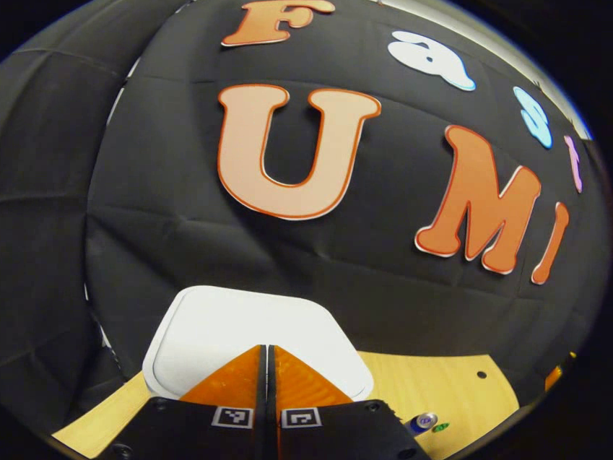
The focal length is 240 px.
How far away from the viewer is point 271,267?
1.816 ft

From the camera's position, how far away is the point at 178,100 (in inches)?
17.23

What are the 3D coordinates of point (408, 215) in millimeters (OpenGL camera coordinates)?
(219, 36, -461)

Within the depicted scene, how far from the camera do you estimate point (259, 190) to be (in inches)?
19.41

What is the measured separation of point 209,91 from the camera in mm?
450

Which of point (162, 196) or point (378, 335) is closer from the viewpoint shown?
point (162, 196)

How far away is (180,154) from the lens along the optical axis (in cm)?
47.0

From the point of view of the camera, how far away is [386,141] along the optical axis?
1.406 ft

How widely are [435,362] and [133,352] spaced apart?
107.0cm

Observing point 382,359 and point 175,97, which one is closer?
point 175,97

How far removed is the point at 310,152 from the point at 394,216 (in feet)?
0.760

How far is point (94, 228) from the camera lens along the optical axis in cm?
43.2

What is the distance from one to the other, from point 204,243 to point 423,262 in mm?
525

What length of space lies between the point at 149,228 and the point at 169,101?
1.270 ft

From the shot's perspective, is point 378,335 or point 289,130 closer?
point 289,130

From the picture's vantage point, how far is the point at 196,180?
1.620 feet

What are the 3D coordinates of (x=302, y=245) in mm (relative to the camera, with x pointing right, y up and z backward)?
(-8, -38, -515)

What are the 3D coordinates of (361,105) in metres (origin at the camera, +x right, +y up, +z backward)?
(0.123, 0.285, -0.398)

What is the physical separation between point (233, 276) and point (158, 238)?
0.228m

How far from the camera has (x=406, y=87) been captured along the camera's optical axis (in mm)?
396

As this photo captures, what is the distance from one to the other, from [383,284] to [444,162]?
1.136ft
